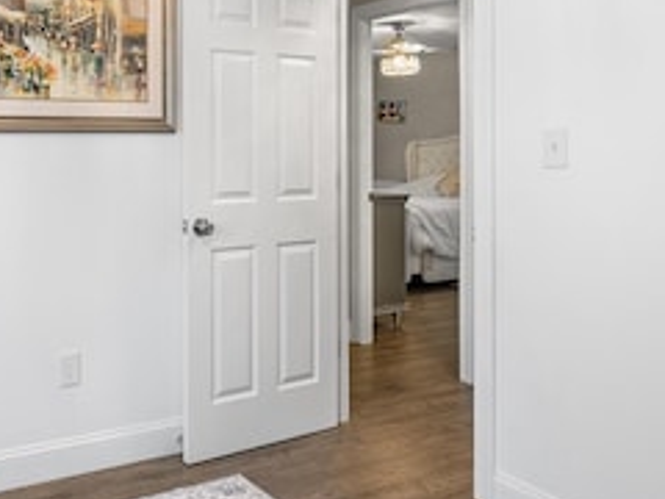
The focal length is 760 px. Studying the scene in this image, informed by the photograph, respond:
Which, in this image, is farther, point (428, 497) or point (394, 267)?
point (394, 267)

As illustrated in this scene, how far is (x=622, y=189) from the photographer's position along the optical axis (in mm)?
2466

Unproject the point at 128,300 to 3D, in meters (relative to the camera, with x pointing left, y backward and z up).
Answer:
(0.83, -3.02, -0.20)

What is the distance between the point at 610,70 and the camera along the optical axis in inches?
96.2

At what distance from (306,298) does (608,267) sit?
132cm

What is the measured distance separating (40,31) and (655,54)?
202 centimetres

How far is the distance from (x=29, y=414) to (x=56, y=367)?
20 centimetres

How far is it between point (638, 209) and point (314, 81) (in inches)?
57.9

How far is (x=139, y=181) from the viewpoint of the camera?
299 cm

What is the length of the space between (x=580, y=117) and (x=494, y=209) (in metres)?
0.45

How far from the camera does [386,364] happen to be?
4.67 metres

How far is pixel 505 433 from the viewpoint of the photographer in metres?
2.90

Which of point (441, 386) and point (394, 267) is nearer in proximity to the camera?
point (441, 386)

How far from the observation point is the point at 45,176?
2733 mm

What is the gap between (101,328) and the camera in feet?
9.69

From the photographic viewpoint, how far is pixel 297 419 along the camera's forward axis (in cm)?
346

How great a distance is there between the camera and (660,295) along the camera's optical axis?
95.1 inches

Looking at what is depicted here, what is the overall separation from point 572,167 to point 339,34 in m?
1.34

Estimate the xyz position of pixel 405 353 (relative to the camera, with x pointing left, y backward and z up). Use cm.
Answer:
(-39, -494, -60)

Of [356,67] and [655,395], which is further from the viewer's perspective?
[356,67]

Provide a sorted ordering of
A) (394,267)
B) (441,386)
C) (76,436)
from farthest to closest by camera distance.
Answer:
(394,267)
(441,386)
(76,436)

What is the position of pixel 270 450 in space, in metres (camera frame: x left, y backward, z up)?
(0.29, -3.33, -0.82)

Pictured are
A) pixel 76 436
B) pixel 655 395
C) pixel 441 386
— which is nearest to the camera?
pixel 655 395
